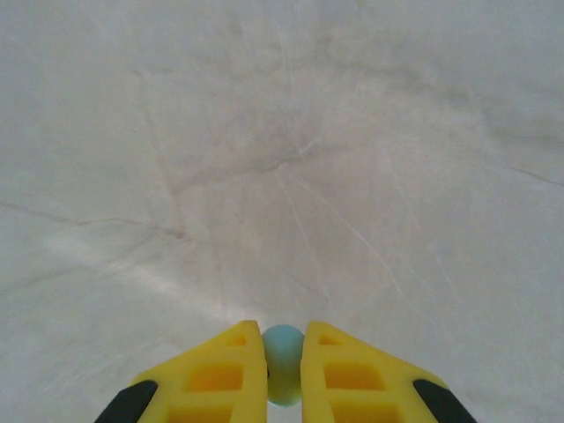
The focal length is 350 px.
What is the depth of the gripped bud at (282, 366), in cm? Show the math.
True size ~ 1.9 cm
Edges: (282, 324), (282, 405)
Size in the image = 405 - 324 = 81 px
Depth = focal length * true size / size in the image = 350 * 1.9 / 81 = 8.2 cm
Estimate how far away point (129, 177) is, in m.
0.12
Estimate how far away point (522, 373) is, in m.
0.14
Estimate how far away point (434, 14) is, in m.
0.11
